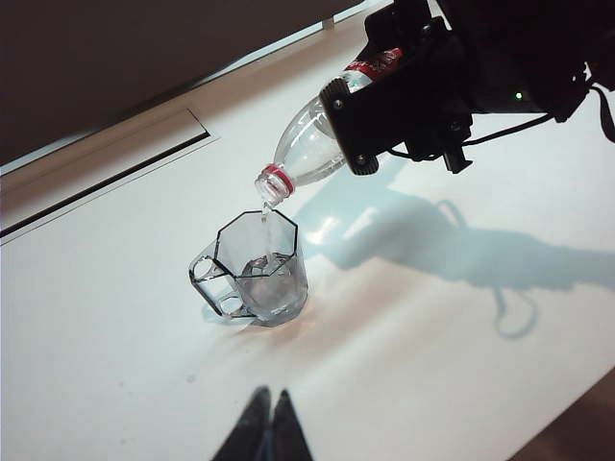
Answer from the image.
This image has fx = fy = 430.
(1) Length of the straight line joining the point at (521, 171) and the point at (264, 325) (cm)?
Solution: 36.6 centimetres
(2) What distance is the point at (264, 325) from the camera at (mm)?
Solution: 461 millimetres
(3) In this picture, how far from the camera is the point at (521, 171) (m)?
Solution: 0.546 metres
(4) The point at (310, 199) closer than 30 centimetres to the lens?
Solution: nope
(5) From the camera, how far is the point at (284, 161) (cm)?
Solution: 36.9 centimetres
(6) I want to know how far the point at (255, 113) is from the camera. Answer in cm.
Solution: 69.9 centimetres
